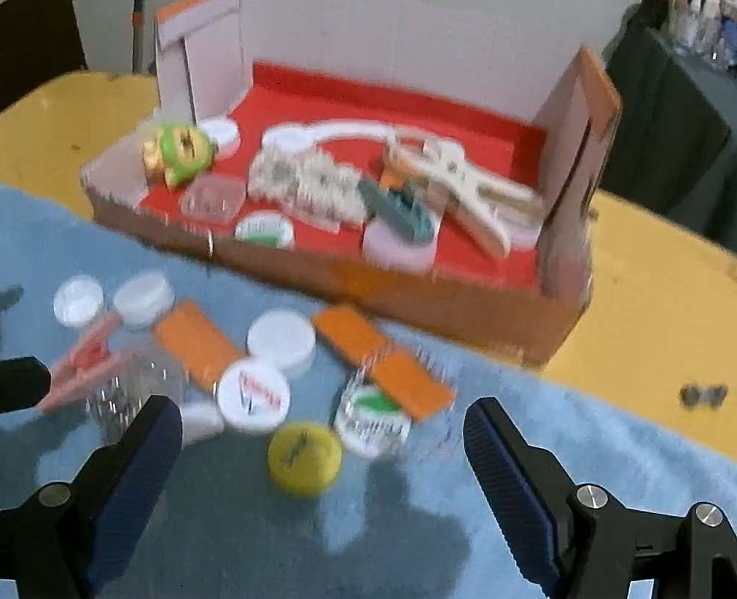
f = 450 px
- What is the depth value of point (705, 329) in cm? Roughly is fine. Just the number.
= 25
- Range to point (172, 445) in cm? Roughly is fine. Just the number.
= 10
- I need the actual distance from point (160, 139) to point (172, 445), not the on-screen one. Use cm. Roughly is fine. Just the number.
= 23
